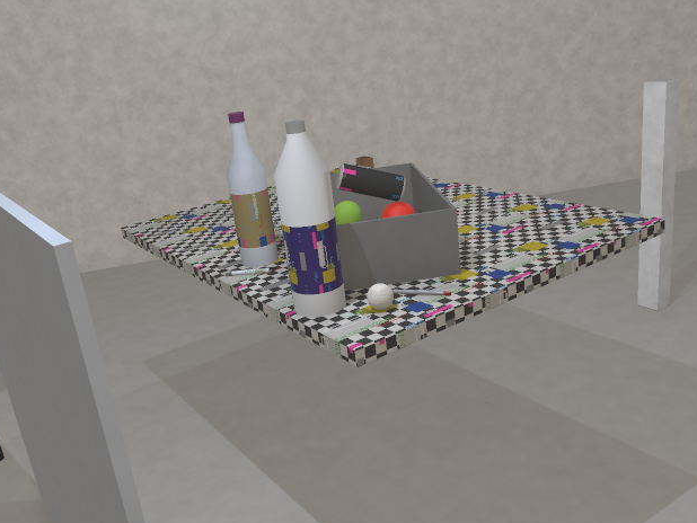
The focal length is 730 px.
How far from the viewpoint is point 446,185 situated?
1.894 metres

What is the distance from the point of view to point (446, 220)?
126.9cm

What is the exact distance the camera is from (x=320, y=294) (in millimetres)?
1185

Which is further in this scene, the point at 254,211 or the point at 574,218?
the point at 574,218

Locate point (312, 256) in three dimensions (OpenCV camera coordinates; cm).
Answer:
(-5.6, -0.8, 116.2)

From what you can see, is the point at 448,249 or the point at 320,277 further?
the point at 448,249

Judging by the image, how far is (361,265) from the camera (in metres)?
1.279

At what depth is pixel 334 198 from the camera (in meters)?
1.642

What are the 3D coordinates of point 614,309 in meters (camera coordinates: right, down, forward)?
(0.943, 0.171, 2.654)

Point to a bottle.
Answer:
[249, 200]

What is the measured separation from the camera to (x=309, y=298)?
1188 millimetres

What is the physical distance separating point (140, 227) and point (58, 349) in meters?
0.945

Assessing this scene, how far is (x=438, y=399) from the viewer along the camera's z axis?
7.229 ft

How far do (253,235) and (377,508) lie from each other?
76.6 centimetres

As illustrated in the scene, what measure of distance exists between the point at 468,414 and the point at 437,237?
0.980 m

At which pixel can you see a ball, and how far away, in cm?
[380, 297], 117.1 cm

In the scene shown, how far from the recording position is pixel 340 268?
120.2 centimetres

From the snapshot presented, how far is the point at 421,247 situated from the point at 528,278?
0.188m

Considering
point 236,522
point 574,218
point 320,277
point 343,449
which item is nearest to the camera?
point 320,277

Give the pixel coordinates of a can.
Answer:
(370, 182)
